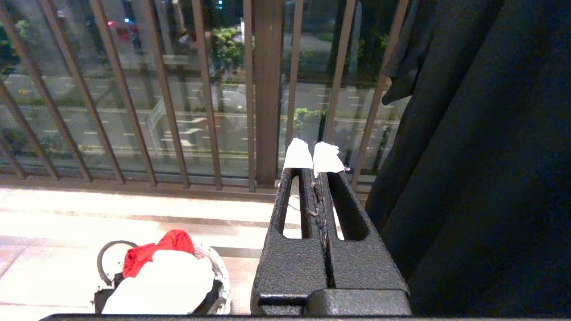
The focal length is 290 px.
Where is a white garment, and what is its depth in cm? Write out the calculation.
Position in the image: (167, 290)
Opposite edges: (121, 282), (212, 282)
Span in pixels = 212 − 121 = 91 px
Physical span ≈ 24.1 cm
Distance = focal length × physical span ÷ span in pixels = 290 × 24.1 ÷ 91 = 76.8 cm
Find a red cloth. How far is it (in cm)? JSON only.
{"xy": [175, 241], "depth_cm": 88.6}
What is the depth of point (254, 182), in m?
1.109
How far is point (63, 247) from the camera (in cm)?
125.4
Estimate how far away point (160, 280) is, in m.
0.741
